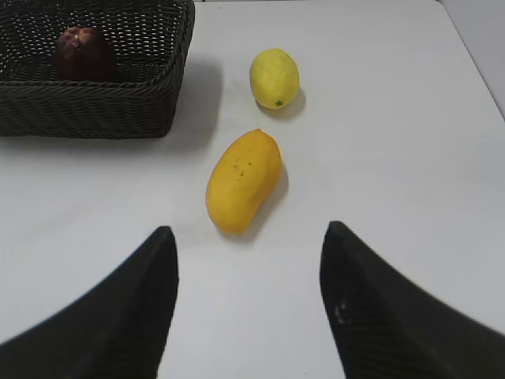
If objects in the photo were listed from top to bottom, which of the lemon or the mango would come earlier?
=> the lemon
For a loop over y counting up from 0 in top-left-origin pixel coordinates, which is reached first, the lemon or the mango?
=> the lemon
